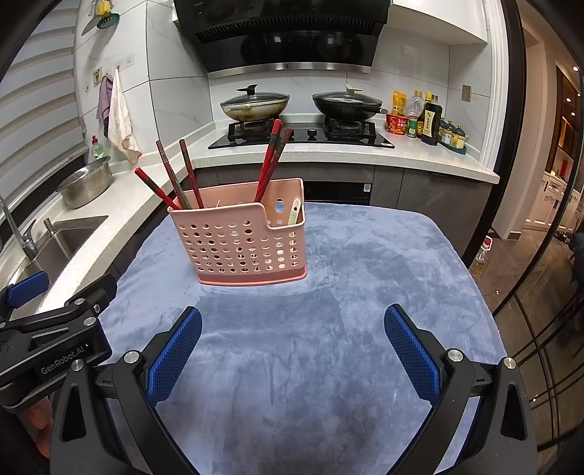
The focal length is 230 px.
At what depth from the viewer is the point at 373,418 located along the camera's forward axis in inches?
7.33

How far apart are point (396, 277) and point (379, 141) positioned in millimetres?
721

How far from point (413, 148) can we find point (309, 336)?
92.9 cm

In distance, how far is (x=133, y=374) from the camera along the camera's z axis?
5.3 centimetres

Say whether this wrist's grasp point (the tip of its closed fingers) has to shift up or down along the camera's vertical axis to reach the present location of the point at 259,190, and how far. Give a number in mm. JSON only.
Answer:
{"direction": "up", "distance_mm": 110}

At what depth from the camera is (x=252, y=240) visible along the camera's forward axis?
30.4cm

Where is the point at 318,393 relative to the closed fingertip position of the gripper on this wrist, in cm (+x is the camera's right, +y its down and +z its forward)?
(2.8, 13.3, 8.9)

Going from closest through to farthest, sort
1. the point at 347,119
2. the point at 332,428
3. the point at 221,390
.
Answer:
the point at 332,428, the point at 221,390, the point at 347,119

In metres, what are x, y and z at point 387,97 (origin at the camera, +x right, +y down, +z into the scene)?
(0.550, -0.861, 1.029)

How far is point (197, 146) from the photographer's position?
2.965 feet

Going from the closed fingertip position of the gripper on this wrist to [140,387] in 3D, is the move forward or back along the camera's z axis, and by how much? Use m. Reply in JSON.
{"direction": "back", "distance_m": 0.081}

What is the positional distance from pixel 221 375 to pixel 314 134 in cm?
86.4

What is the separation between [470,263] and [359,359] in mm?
1288

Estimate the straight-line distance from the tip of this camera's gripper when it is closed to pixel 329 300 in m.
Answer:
0.20

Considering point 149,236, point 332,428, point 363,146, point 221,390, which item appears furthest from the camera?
point 363,146

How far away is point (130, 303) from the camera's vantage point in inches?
12.70

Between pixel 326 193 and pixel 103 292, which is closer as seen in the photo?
pixel 103 292

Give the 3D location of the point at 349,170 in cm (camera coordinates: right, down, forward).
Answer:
(20.4, -27.4, 78.0)

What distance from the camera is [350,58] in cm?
83.7

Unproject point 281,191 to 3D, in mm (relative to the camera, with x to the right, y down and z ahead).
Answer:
(-18, -79, 322)

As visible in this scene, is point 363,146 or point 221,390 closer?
point 221,390

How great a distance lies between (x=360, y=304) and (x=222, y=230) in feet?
0.71

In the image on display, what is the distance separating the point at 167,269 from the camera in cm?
38.8

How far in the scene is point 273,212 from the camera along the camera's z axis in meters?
0.34

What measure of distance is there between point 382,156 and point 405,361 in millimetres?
788

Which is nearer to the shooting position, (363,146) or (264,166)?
(264,166)

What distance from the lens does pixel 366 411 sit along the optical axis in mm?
194
